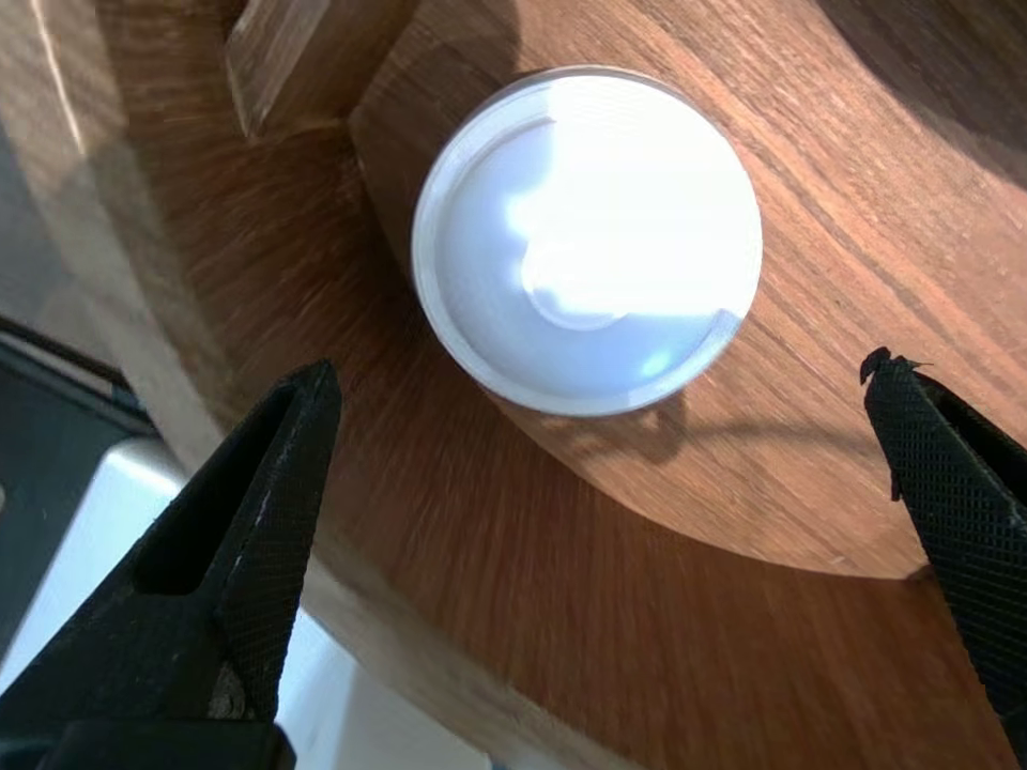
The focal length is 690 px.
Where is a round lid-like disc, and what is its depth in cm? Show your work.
Location: (586, 242)
Edges: (457, 130), (714, 360)
Size in pixels = √((714 − 457)² + (360 − 130)²) = 345 px
Actual size ≈ 7.7 cm
Depth = focal length × actual size ÷ size in pixels = 690 × 7.7 ÷ 345 = 15.4 cm
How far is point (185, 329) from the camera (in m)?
0.117
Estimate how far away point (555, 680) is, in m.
0.153
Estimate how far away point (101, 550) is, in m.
0.242
